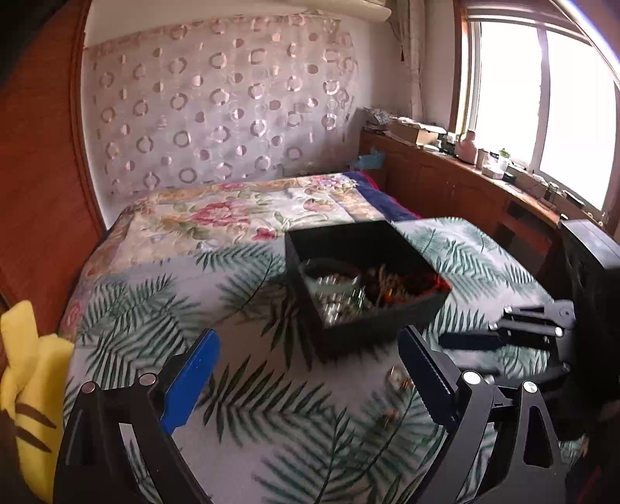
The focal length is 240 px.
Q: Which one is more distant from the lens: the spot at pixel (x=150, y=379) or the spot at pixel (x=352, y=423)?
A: I think the spot at pixel (x=352, y=423).
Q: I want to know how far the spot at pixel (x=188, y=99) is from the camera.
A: Somewhere near 1.334 m.
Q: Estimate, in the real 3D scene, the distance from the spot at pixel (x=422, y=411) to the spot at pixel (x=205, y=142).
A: roughly 2.045 m
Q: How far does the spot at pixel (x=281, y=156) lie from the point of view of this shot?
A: I'd say 1.917 m.
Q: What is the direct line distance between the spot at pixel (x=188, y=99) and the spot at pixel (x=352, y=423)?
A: About 2.062 m.
